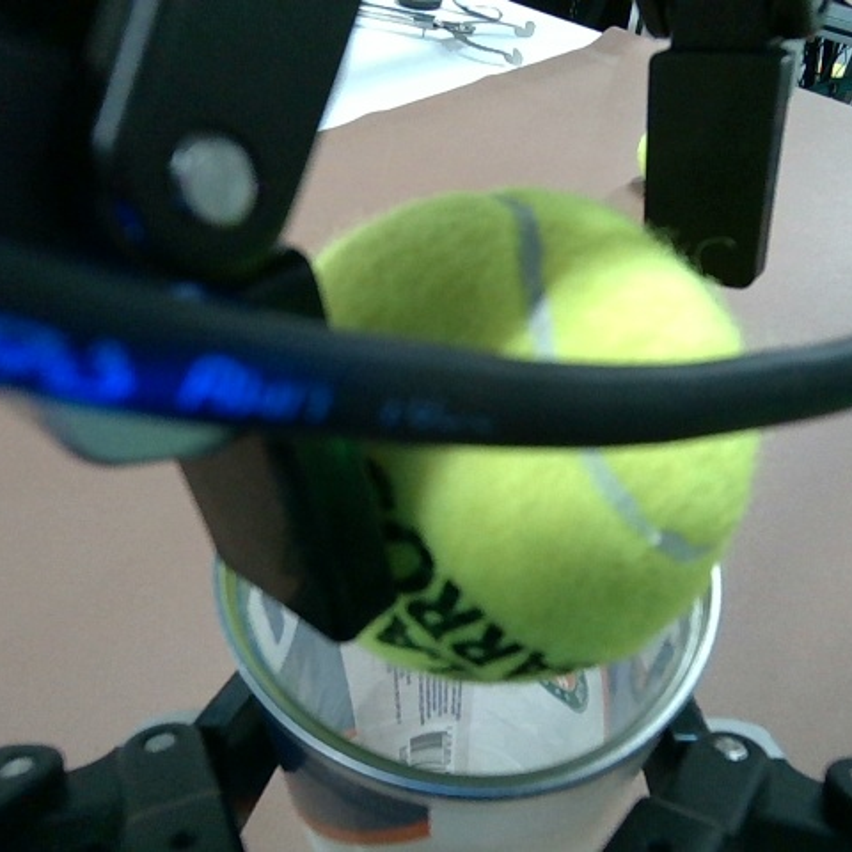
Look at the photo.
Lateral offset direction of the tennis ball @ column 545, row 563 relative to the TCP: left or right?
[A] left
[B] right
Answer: B
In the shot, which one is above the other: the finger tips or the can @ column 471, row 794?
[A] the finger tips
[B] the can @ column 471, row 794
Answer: A
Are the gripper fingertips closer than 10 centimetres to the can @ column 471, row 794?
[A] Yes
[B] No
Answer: A
